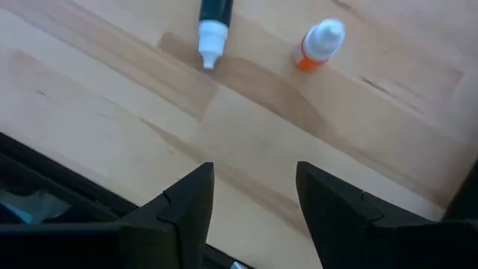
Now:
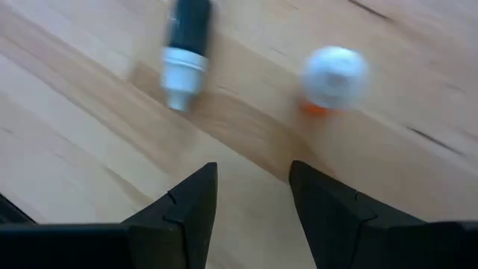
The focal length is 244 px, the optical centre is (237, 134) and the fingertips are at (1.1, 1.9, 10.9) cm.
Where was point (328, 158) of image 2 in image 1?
[316, 103]
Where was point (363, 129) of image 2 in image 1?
[337, 81]
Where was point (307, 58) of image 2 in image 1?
[297, 33]
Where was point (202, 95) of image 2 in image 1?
[222, 58]
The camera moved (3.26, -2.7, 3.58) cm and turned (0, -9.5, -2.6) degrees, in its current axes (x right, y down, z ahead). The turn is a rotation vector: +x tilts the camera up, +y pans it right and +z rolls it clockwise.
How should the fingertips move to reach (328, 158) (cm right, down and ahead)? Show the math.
Match in image 1: (316, 103)
Lens distortion: small
Without the rotation = (316, 103) rotated by (0, 9.5, 2.6) degrees = (365, 106)
Shift in y = 106 − 158 = -52 px
Pixels from centre = 106 − 134 = -28 px
Depth = (focal length × move down − pixels from centre × move ahead) / shift = (244 × (-2.7) − (-28) × 3.58) / (-52) = (-658.8 − (-100.24)) / (-52) = -558.56 / (-52) = 10.7 cm
Right of the camera = (x − centre x) × depth / focal length = (328 − 237) × 10.7 / 244 = 4.0 cm
Down from the camera = (y − centre y) × depth / focal length = (158 − 134) × 10.7 / 244 = 1.1 cm
From the fingertips = (right, down, depth) − fingertips = (4.0, 1.1, 10.7) − (1.1, 1.9, 10.9) = (2.9, -0.8, -0.2) cm
Would closing now pinch that exact spot? maybe
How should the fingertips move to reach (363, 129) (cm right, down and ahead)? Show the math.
Match in image 1: (337, 81)
Lens distortion: small
Without the rotation = (337, 81) rotated by (0, 9.5, 2.6) degrees = (391, 82)
Shift in y = 82 − 129 = -47 px
Pixels from centre = 82 − 134 = -52 px
Depth = (focal length × move down − pixels from centre × move ahead) / shift = (244 × (-2.7) − (-52) × 3.58) / (-47) = (-658.8 − (-186.16)) / (-47) = -472.64 / (-47) = 10.1 cm
Right of the camera = (x − centre x) × depth / focal length = (363 − 237) × 10.1 / 244 = 5.2 cm
Down from the camera = (y − centre y) × depth / focal length = (129 − 134) × 10.1 / 244 = -0.2 cm
From the fingertips = (right, down, depth) − fingertips = (5.2, -0.2, 10.1) − (1.1, 1.9, 10.9) = (4.1, -2.1, -0.8) cm
Would closing now pinch that exact spot? no
